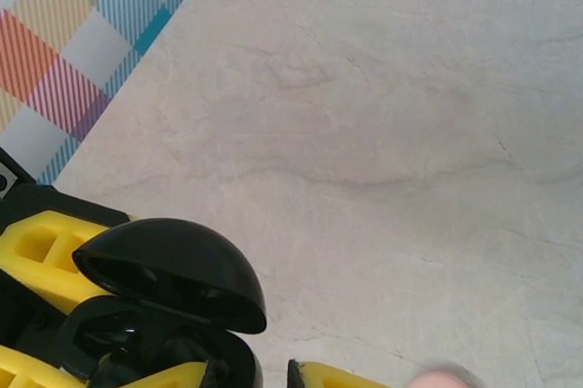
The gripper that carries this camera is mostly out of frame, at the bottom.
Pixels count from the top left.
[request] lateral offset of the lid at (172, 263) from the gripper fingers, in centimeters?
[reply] Left: 1.6 centimeters
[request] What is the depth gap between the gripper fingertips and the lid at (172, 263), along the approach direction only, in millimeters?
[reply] 14 millimeters
